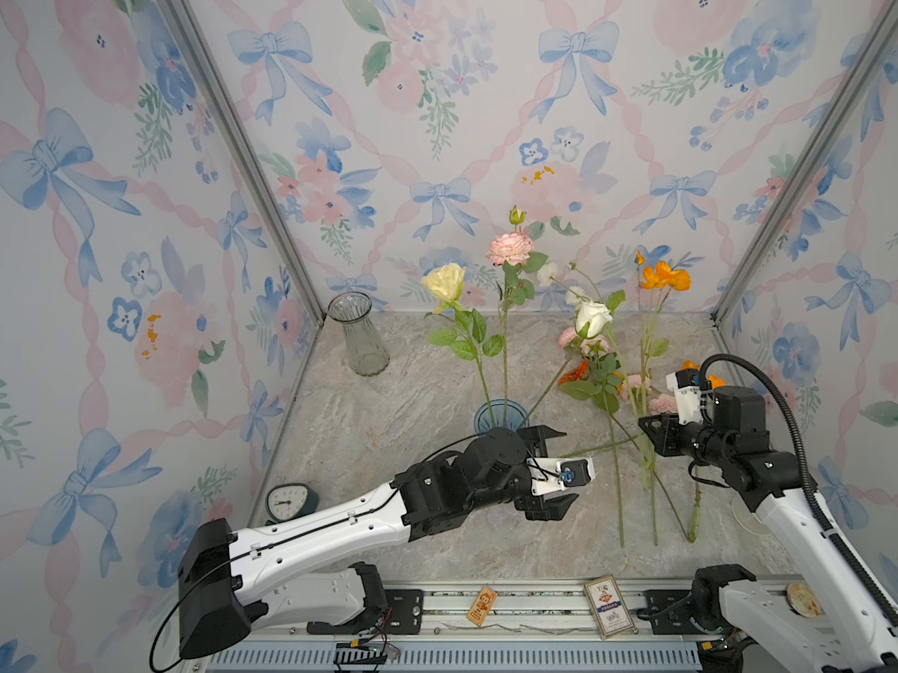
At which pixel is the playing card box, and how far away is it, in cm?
(611, 616), 73.8 cm
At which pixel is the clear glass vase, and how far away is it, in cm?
(353, 309), 100.0 cm
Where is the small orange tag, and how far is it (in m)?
(486, 598), 0.762 m
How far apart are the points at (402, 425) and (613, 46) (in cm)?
88.7
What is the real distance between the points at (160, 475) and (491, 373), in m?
0.696
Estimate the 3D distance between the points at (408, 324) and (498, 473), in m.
0.804
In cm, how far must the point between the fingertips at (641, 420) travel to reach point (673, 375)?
12.0
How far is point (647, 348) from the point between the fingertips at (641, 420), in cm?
14.8
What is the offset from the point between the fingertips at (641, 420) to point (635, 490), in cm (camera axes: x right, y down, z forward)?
2.6, 16.6, 10.9
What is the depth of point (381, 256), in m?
1.119
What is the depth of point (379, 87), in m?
0.813
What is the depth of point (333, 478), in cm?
92.0
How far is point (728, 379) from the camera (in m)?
1.101
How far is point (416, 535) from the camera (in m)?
0.475
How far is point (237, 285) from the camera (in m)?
0.888
